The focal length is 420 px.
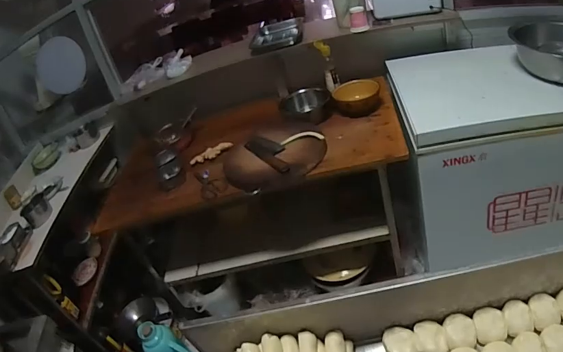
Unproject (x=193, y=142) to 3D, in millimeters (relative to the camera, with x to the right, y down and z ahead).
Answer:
(-362, -143, 1688)

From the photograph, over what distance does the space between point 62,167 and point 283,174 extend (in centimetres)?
114.4

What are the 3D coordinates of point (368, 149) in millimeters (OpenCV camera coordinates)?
(272, -86, 1327)

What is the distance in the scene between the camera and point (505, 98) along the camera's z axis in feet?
3.90

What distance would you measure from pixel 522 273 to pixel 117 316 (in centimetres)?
184.8

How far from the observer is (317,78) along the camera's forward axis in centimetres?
166.5

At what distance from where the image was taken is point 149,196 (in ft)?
5.22

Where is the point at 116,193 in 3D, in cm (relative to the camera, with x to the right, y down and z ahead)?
(-72.5, 4.6, 173.9)

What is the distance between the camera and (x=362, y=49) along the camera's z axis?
1.62 m

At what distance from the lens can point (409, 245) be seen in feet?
5.92

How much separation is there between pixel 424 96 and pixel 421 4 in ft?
1.69

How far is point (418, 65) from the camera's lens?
4.741ft

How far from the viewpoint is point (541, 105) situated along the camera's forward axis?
1135 millimetres

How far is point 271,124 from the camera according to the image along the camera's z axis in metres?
1.51

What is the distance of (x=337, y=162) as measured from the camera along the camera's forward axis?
1305 millimetres

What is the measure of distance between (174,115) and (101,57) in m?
0.47
